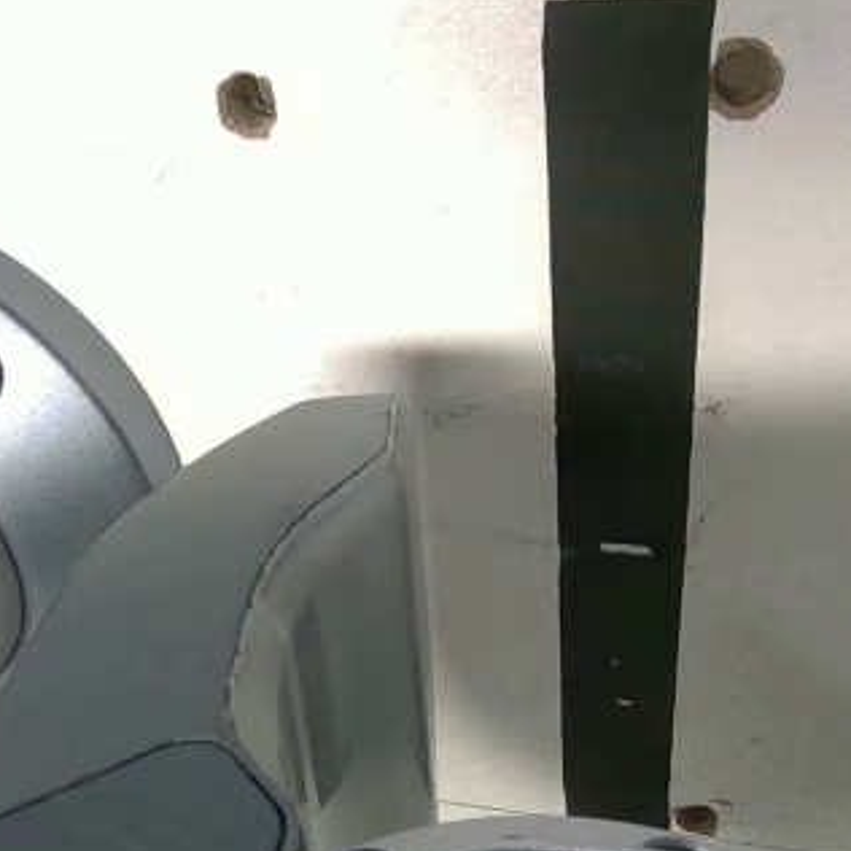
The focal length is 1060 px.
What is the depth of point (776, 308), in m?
0.140
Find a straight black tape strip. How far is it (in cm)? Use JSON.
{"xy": [626, 57], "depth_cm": 12.6}
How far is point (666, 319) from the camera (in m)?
0.144
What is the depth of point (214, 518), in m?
0.096
